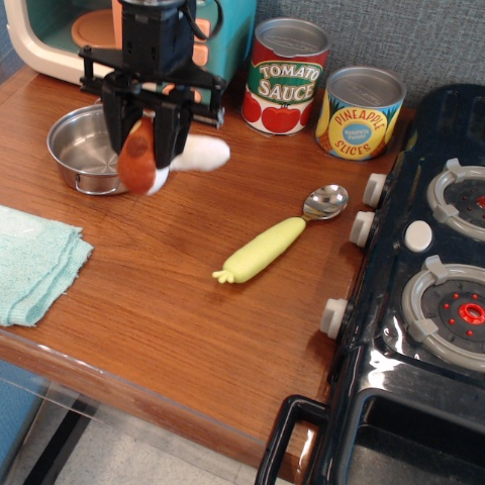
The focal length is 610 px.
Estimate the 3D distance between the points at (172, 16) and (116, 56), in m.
0.053
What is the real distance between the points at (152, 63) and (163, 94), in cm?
2.9
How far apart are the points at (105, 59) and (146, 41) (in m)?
0.039
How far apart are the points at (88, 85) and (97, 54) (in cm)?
2.2
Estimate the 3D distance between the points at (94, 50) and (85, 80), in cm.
2.0
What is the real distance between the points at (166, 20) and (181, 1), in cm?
1.3
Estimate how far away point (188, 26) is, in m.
0.380
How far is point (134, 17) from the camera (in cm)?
35.6
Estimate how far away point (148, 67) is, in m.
0.370
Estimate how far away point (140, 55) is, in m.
0.368
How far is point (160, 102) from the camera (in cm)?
38.8
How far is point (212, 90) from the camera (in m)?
0.364
